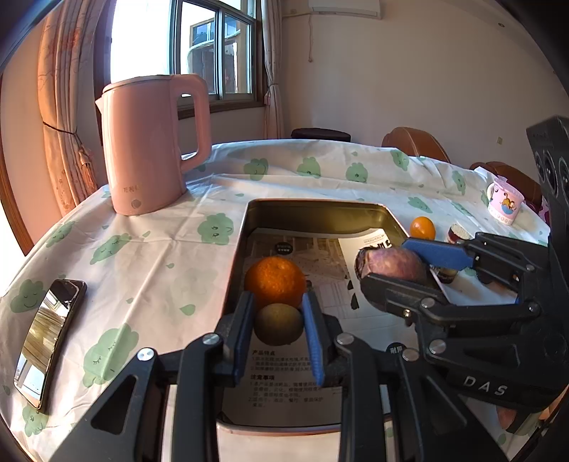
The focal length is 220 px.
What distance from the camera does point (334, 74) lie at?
180.5 cm

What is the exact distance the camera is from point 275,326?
0.106 metres

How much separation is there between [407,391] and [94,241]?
36.4 centimetres

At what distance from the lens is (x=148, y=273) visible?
0.191 m

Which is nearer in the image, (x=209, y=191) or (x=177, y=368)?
(x=177, y=368)

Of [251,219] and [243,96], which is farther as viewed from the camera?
[243,96]

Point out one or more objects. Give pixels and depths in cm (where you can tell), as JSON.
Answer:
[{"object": "phone", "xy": [48, 336]}, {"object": "orange", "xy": [276, 281], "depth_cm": 14.4}, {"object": "small yellow-brown fruit", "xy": [279, 325], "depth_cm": 10.6}, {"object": "metal tray", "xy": [313, 208], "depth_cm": 22.9}, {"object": "pink cup", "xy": [503, 206]}, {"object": "pink kettle", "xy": [149, 146], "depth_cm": 25.5}]

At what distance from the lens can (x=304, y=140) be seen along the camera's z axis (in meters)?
0.409

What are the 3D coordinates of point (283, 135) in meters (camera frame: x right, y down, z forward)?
(0.063, -1.203, 2.219)

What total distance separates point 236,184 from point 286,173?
0.088 m

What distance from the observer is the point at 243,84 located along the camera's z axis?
5.761 feet

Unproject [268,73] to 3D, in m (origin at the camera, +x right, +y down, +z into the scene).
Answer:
(-0.099, -1.739, 1.730)

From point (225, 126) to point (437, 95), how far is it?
2.281 m

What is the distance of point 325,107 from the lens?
2.083m

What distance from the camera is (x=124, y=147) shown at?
9.17 inches

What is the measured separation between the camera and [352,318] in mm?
157

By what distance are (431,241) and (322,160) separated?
299 millimetres

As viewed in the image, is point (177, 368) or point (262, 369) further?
point (262, 369)
